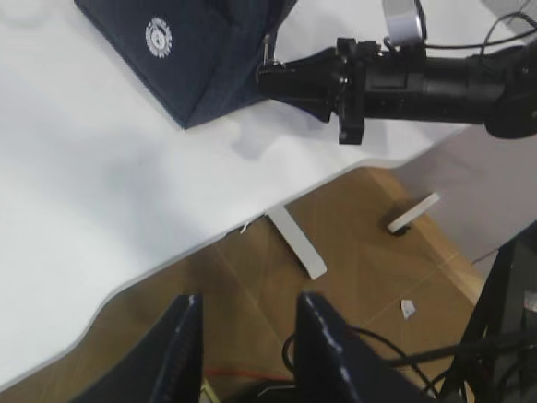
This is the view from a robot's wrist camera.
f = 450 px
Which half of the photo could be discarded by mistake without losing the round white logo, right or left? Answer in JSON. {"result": "right"}
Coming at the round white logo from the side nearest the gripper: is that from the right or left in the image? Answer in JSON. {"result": "right"}
